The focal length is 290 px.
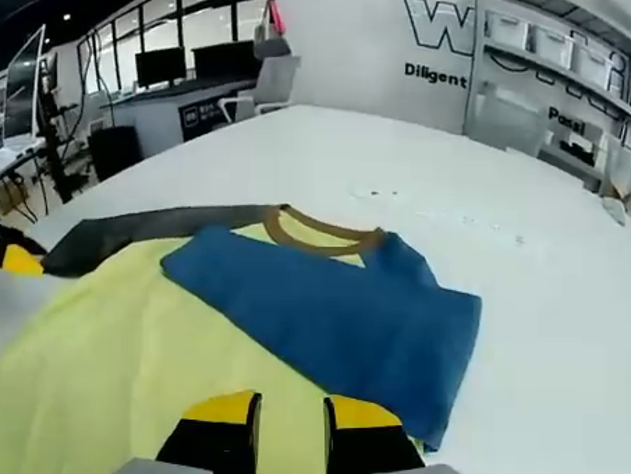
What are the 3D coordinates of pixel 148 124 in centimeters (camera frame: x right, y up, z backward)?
(-125.4, 89.9, -188.4)

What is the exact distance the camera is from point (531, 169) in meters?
0.669

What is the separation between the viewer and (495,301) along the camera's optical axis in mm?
252

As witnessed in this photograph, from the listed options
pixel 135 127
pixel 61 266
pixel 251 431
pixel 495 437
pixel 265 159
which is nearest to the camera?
pixel 251 431

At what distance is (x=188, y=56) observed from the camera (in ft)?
10.637

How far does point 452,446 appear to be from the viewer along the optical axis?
0.462 ft

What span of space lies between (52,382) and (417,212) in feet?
1.479

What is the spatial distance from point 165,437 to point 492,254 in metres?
0.376

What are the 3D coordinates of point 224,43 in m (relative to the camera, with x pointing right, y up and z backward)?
(-0.974, 2.280, -2.770)

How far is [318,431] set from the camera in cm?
15.1

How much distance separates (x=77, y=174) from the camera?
244.0 cm

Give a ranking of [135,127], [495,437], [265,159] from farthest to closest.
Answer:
[135,127], [265,159], [495,437]

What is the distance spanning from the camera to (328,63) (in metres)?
2.332

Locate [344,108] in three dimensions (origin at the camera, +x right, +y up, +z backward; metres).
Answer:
(0.287, 1.183, -2.511)

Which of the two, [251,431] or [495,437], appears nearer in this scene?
[251,431]

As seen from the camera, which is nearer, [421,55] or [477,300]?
[477,300]

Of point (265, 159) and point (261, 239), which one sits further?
point (265, 159)

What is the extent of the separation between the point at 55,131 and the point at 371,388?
82.2cm

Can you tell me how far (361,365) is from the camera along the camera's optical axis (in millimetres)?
188

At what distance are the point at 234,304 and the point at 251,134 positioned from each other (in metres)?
0.550

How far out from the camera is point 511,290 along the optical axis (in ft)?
0.872

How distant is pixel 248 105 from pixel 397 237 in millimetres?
2086

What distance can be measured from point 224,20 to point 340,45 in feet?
5.899
